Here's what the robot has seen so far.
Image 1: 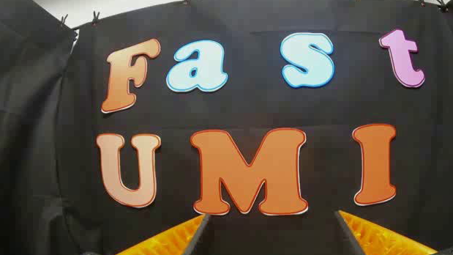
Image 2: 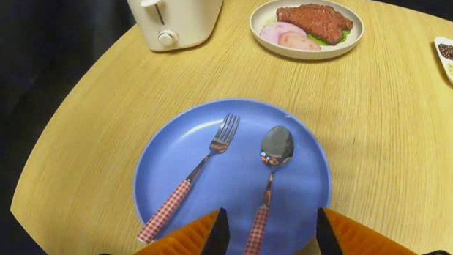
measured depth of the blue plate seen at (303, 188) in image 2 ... 223 mm
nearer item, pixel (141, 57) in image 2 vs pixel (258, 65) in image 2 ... pixel (258, 65) in image 2
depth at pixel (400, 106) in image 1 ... 612 mm
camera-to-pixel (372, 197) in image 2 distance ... 208 mm
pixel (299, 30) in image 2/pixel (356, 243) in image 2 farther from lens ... pixel (299, 30) in image 2
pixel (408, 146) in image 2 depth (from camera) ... 224 mm
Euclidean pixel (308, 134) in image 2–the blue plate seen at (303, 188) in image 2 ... 64 mm
